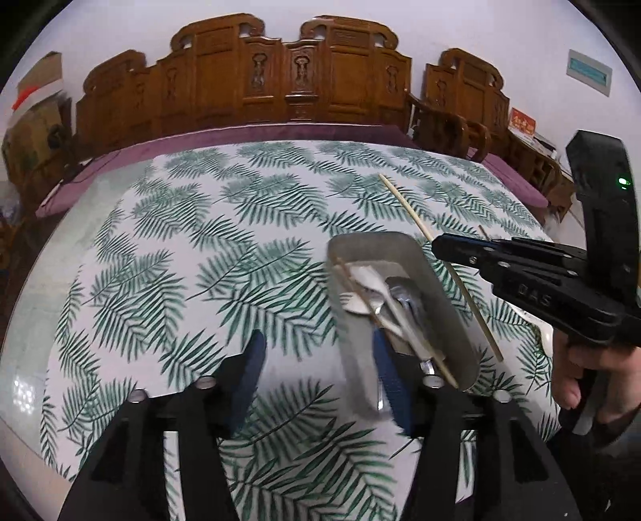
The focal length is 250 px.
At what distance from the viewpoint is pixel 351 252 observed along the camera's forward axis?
0.32 metres

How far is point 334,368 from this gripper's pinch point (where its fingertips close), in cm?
13.2

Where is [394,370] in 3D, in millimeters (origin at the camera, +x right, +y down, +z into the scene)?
(27, 35, 81)

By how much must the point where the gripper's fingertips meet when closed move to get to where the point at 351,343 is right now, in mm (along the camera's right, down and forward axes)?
(35, 42, 130)

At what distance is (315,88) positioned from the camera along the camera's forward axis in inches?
39.87

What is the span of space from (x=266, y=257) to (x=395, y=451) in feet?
0.94

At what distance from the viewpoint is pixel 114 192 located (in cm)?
44.7

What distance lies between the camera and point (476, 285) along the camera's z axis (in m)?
0.33

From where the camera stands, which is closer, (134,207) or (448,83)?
(134,207)

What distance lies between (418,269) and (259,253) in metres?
0.22

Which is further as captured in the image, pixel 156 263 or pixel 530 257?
pixel 156 263

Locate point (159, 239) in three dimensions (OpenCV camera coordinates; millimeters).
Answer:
(-269, -55, 346)

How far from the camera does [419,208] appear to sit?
1.471ft

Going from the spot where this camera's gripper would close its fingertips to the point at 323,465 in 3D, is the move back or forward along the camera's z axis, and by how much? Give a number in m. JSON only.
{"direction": "forward", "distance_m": 0.047}

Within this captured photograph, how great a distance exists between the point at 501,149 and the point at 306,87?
1367 millimetres

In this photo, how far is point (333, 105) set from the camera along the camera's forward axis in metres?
1.08

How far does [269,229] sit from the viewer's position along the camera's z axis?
373 millimetres

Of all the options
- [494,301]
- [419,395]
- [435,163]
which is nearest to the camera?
[419,395]

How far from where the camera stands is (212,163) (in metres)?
0.52

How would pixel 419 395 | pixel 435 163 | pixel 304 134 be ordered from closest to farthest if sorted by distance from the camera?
pixel 419 395 < pixel 435 163 < pixel 304 134

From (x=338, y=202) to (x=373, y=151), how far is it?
0.30 m

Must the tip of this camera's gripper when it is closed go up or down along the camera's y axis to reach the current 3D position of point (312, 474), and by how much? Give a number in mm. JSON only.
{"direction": "down", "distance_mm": 150}

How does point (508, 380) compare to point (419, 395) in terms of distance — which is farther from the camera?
point (508, 380)

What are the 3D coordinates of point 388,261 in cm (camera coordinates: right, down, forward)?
(9.7, -1.6, 34.2)

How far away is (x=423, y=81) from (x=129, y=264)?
1.61m

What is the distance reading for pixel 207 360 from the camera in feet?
0.77

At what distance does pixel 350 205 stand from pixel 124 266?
40.6 centimetres
